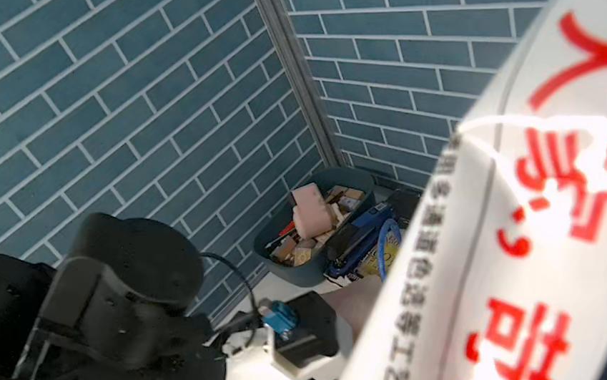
Give me the range from the camera to the point at (350, 41). Measure in cm. No need to be exact. Digits only. 81
Give me the range from the camera to the point at (514, 353). Measure in cm. No need to be exact. Digits only. 6
Give me the range from the camera to the point at (423, 229). Measure in cm. No need to be exact. Digits only. 7
Give me the range from the camera to the point at (156, 187). Measure in cm. No need to be exact. Digits only. 84
Give me the range from the camera to the point at (312, 191). Measure in cm. No need to be exact. Digits only. 90
Give me the range from the camera to the point at (342, 51). Measure in cm. No need to be exact. Digits only. 84
How far back from the lens is the point at (548, 27), in cm? No need to be exact. Digits only. 7
How much is the distance from the point at (548, 27) to the point at (342, 51), in cm? No need to be exact. Digits only. 80
